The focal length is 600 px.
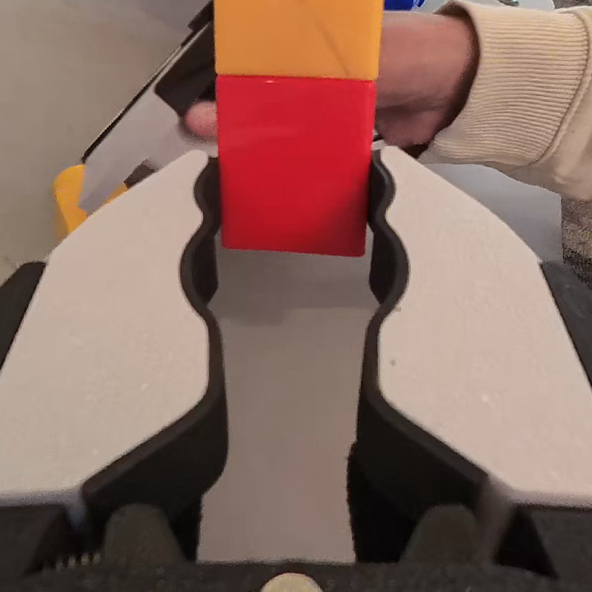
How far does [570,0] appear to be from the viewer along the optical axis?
2718mm

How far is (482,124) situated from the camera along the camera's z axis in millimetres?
272

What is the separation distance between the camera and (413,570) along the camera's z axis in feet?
0.185

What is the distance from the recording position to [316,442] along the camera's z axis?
27.1cm

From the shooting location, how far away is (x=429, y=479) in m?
0.073
